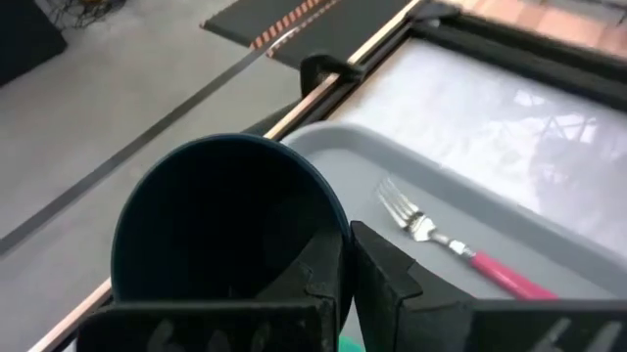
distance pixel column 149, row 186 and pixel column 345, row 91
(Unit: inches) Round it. 12 inches
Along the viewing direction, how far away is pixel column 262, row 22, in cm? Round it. 201 centimetres
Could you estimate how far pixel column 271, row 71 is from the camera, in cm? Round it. 175 centimetres
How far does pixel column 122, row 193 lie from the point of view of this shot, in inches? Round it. 54 inches
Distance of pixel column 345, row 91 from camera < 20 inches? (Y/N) Y
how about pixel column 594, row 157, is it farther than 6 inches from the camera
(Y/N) Y
